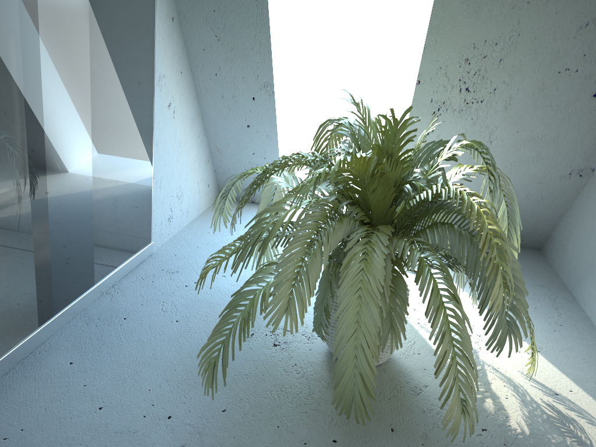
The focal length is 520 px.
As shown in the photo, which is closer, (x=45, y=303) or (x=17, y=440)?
(x=17, y=440)

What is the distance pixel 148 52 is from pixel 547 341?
1981mm

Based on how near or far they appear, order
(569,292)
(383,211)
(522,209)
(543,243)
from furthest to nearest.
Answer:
1. (543,243)
2. (522,209)
3. (569,292)
4. (383,211)

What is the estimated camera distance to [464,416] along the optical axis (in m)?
1.28

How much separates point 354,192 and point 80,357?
1.01 meters

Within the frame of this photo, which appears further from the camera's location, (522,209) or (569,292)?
(522,209)

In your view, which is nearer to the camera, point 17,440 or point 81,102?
point 17,440

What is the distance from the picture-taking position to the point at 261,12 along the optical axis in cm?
219

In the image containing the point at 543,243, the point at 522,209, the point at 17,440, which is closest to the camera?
the point at 17,440

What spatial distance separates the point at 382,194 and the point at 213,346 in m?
0.66

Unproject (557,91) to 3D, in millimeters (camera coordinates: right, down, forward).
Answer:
(1105, -563, 2195)

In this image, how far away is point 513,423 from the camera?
1.57 m

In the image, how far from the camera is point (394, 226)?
1643 millimetres

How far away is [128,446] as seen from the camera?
132 cm

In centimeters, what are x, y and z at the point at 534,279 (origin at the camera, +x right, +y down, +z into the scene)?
(122, 29, 267)

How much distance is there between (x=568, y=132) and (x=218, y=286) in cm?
173

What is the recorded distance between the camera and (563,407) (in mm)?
1675

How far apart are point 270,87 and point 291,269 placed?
143cm

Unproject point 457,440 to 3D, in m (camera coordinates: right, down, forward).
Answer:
(0.46, 0.62, 1.47)

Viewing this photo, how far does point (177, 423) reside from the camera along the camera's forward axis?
55.7 inches

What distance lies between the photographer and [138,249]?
7.51 feet

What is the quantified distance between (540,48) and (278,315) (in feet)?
5.13

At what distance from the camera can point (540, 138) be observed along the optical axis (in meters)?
2.42
